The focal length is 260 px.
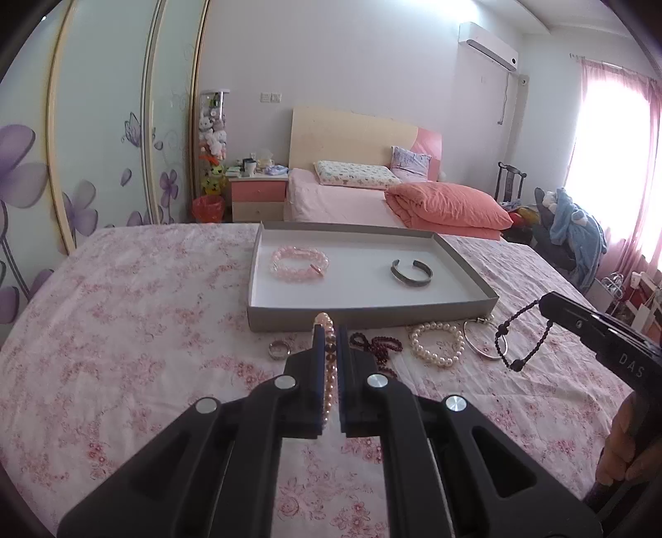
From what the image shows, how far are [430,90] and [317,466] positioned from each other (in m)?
2.776

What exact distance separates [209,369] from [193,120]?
7.315 feet

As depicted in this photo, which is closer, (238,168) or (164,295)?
(164,295)

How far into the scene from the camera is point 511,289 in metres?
0.383

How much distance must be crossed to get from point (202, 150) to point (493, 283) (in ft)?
6.929

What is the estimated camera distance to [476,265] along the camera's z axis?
44.4cm

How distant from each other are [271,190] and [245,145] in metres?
0.545

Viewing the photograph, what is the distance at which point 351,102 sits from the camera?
1897 millimetres

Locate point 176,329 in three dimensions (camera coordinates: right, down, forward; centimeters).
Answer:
(-16.4, 6.3, 23.2)

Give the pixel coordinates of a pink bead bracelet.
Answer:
(329, 372)

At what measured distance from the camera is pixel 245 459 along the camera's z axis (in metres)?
0.044

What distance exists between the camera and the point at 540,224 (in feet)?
5.324

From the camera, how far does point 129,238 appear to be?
373 millimetres

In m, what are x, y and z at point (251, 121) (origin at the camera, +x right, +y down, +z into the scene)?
(-0.668, -1.264, 1.832)

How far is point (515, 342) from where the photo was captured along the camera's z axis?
272 millimetres

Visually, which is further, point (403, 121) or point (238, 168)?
point (403, 121)

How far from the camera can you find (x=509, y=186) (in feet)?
6.961

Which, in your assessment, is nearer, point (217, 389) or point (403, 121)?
point (217, 389)
